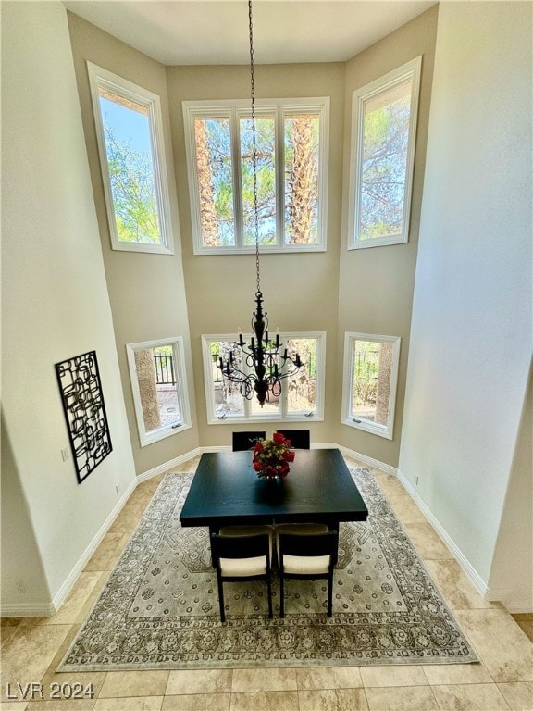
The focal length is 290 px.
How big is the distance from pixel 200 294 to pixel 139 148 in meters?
2.22

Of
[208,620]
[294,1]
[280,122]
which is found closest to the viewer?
[208,620]

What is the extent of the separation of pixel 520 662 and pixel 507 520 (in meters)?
1.04

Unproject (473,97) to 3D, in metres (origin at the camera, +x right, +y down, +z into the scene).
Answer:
(2.05, -2.55, 2.92)

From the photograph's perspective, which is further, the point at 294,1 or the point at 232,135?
the point at 232,135

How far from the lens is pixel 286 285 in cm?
497

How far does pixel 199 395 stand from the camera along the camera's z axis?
5.35 metres

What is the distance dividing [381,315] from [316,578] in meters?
3.49

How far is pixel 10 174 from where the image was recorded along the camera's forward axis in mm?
2576

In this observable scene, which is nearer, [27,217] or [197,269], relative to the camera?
[27,217]

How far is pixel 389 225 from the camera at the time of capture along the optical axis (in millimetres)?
4352

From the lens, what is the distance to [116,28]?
12.0 ft

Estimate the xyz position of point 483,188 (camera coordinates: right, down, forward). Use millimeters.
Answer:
(2073, -1596, 2816)

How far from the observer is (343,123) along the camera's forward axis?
4488mm

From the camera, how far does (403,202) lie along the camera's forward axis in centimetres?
410

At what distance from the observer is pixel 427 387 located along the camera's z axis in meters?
3.89

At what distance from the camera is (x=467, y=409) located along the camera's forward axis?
122 inches

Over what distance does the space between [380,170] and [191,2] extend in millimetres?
3012

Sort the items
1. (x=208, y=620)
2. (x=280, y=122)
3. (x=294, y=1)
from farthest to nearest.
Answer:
1. (x=280, y=122)
2. (x=294, y=1)
3. (x=208, y=620)

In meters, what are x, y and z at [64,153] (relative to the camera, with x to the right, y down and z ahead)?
(-2.25, -2.25, 3.28)

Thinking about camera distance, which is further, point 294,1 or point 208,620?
point 294,1

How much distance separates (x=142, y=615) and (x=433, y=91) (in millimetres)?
6567

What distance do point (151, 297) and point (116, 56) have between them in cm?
310
